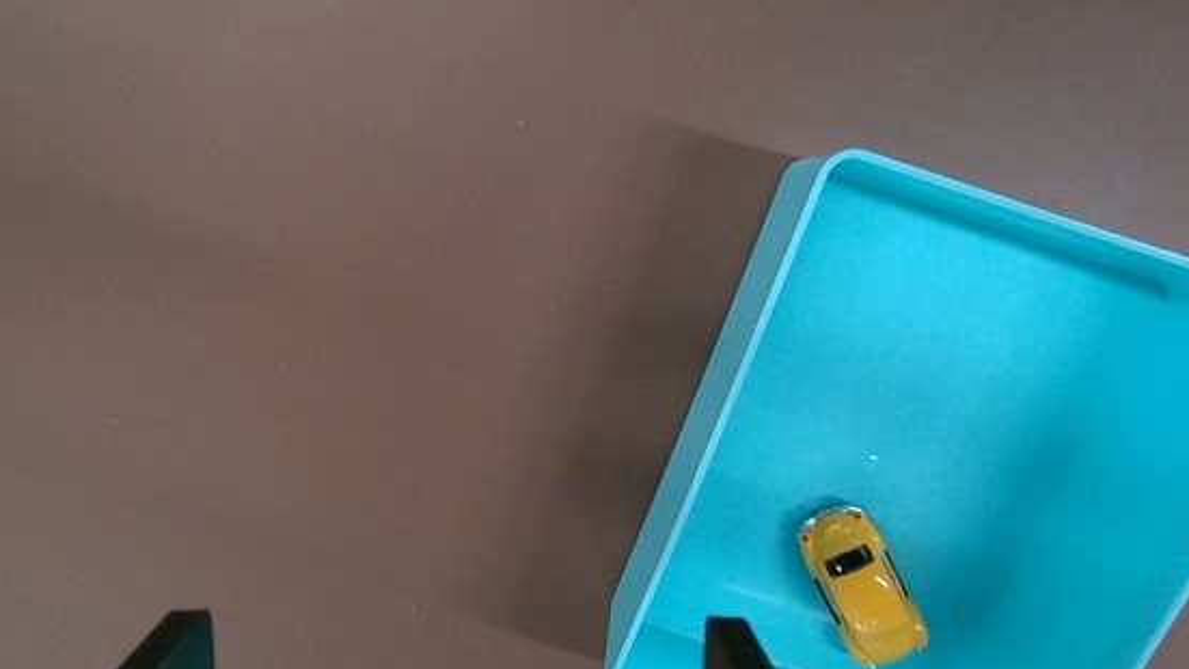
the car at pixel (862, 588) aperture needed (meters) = 0.04
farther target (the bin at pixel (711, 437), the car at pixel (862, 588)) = car
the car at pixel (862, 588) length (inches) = 4
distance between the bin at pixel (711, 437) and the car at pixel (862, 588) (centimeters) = 17
